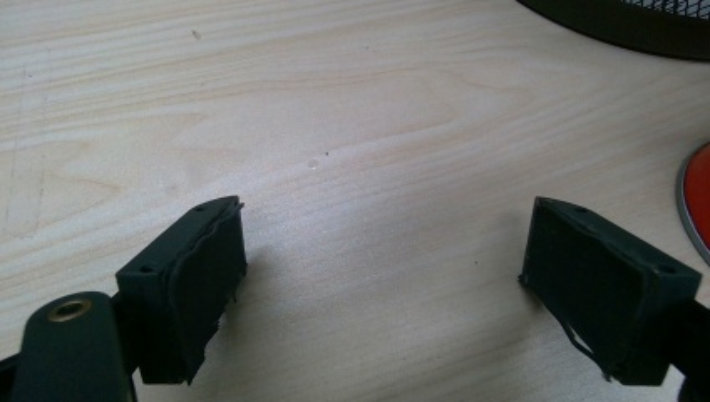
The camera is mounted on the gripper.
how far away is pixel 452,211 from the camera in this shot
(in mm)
118

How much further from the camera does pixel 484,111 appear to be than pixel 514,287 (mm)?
29

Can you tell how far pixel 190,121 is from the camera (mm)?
134

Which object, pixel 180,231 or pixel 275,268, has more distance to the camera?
pixel 275,268

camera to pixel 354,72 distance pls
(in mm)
145

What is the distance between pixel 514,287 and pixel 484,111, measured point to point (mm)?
66

